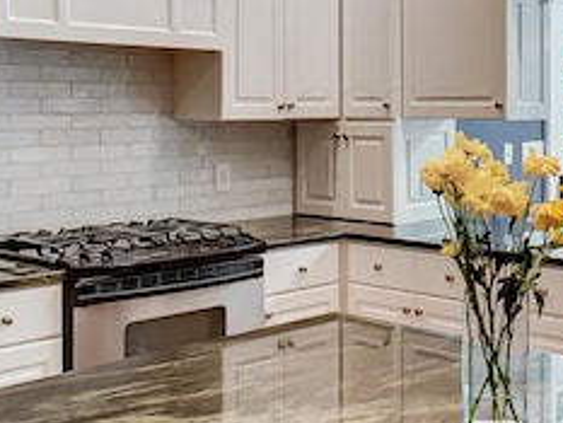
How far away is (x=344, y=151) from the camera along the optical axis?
4.45 metres

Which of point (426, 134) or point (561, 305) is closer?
point (561, 305)

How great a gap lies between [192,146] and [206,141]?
0.08 meters

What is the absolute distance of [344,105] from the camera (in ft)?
14.5

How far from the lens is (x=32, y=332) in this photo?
10.5 ft

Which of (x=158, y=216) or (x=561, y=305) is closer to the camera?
(x=561, y=305)

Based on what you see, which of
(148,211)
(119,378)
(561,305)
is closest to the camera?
(119,378)

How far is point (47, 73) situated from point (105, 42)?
1.17ft

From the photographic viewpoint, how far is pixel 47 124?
387 cm

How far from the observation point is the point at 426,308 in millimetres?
3826

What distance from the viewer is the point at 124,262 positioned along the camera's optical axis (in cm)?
332

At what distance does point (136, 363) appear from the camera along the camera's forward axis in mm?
2174

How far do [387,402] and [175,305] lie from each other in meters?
1.68

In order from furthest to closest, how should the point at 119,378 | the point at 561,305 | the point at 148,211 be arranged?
the point at 148,211
the point at 561,305
the point at 119,378

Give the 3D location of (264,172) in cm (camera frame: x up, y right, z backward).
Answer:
(19, -7, -460)

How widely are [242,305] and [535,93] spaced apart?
59.6 inches

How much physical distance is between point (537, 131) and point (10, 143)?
9.17 feet

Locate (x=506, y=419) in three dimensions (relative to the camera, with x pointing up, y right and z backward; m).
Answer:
(-0.35, 0.37, -1.59)

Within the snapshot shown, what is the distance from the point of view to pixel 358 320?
250 centimetres

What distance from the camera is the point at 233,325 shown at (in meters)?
3.62

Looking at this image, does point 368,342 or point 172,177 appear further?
point 172,177

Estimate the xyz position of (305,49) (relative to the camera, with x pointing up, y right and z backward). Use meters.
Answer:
(0.73, 0.11, -4.27)

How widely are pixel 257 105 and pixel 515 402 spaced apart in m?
2.68
